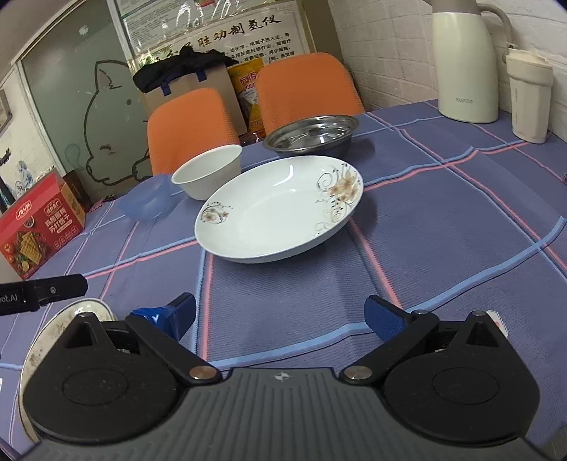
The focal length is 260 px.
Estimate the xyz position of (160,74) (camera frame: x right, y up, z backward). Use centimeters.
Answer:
(-56.3, 71.7, -95.8)

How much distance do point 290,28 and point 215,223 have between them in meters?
1.26

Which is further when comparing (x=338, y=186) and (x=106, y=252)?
(x=106, y=252)

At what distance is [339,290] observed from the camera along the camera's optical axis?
189 millimetres

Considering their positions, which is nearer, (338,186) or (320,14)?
(338,186)

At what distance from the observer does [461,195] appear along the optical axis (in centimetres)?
22.6

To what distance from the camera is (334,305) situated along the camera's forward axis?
18.0cm

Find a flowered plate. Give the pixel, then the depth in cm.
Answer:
(280, 213), 29.0 cm

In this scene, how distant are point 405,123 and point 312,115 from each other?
0.53 metres

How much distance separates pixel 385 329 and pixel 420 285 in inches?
3.28

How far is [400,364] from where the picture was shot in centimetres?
5.6

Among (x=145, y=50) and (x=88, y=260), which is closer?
(x=88, y=260)

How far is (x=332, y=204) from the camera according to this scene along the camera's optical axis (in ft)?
0.87

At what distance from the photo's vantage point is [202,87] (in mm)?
1021

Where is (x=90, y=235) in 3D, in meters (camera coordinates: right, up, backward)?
(-0.387, -0.009, -0.429)

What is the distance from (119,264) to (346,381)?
351mm

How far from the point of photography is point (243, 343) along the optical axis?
17.6 cm

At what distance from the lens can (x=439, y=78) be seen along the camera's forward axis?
1.195 ft
